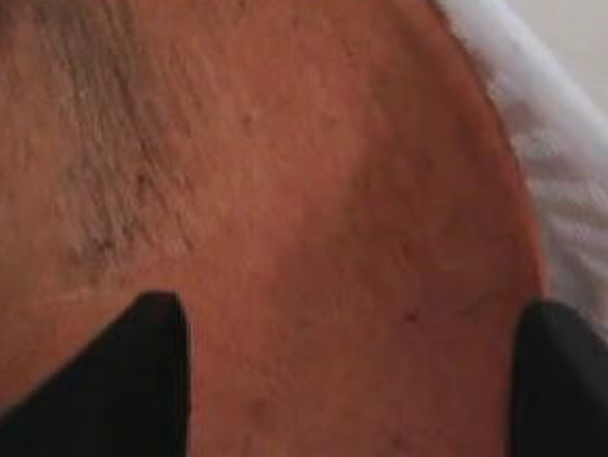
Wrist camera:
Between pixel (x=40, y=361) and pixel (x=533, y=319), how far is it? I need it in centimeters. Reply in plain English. Measured in 3D, the distance from pixel (x=533, y=319) to pixel (x=40, y=361) is 11.4 centimeters.
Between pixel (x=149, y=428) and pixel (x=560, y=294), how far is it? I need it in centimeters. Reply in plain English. Measured in 3D, the distance from pixel (x=560, y=294) to pixel (x=149, y=428) is 14.3 centimeters.
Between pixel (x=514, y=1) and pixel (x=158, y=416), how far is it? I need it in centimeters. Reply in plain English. Measured in 3D, the distance from pixel (x=158, y=416) to pixel (x=514, y=1) is 14.3 centimeters.
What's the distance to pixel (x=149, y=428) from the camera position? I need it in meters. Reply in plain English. Along the camera's viewing axis, pixel (x=149, y=428) is 0.102 meters out.
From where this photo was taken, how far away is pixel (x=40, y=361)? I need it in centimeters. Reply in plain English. Pixel (x=40, y=361) lies at roughly 19.8 centimeters from the camera.
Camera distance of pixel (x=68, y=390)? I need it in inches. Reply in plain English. Seen from the camera, pixel (x=68, y=390) lies at a depth of 3.7 inches.
